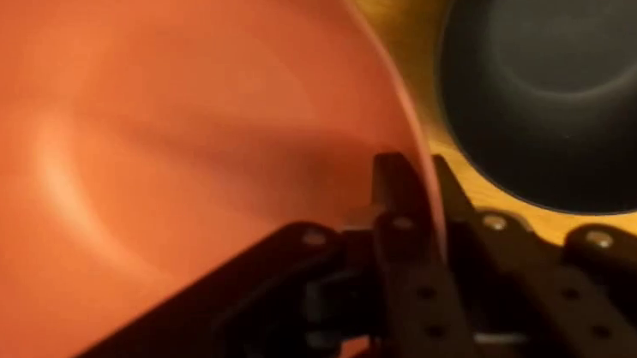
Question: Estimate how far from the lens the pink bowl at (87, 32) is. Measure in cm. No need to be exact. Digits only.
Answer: 20

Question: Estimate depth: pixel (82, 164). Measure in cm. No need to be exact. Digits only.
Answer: 23

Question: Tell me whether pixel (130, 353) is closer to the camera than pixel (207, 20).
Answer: yes

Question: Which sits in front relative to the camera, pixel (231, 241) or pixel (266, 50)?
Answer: pixel (266, 50)

